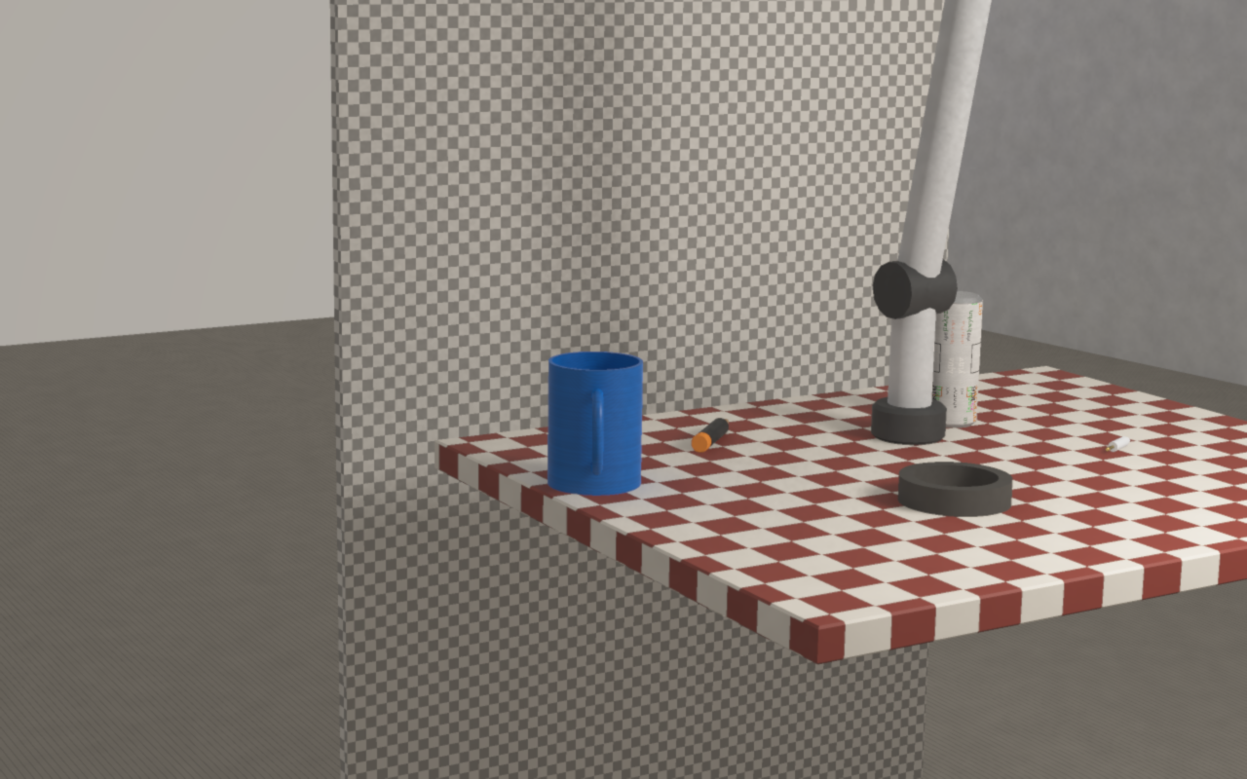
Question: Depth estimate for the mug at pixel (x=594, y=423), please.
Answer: About 1.88 metres

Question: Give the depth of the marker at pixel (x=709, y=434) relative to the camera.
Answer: About 2.09 metres

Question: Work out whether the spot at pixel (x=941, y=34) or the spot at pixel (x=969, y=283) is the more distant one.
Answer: The spot at pixel (x=969, y=283)

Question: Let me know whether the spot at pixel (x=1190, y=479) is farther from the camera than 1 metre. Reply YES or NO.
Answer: YES

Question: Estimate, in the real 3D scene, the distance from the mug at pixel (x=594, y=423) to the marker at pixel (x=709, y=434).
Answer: About 0.24 metres

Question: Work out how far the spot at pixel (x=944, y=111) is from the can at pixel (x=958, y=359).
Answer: About 0.27 metres

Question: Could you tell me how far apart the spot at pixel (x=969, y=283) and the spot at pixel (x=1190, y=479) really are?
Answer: About 4.64 metres

